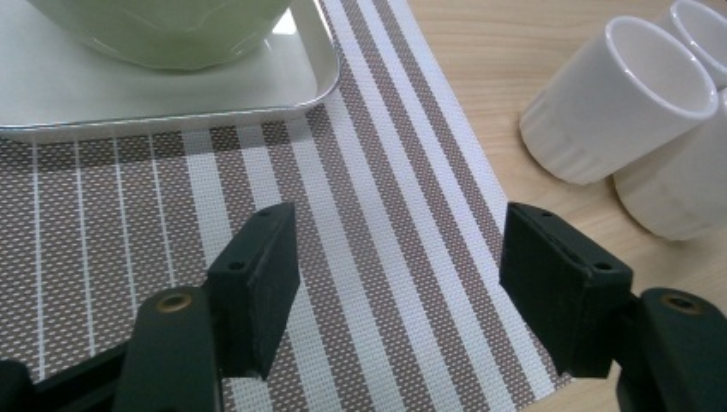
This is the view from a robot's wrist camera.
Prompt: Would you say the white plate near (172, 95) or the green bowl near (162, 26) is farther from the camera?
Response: The white plate

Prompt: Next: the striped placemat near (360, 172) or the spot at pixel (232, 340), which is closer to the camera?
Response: The spot at pixel (232, 340)

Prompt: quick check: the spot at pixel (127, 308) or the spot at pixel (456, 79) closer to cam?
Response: The spot at pixel (127, 308)

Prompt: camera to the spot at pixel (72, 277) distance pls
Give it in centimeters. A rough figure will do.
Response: 12 centimeters

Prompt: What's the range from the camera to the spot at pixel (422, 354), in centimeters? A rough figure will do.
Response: 15 centimeters

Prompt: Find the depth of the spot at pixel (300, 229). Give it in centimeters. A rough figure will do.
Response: 16 centimeters

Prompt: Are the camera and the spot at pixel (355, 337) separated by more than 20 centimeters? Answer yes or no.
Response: No

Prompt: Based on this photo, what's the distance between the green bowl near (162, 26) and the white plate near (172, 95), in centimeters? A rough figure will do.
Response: 4 centimeters

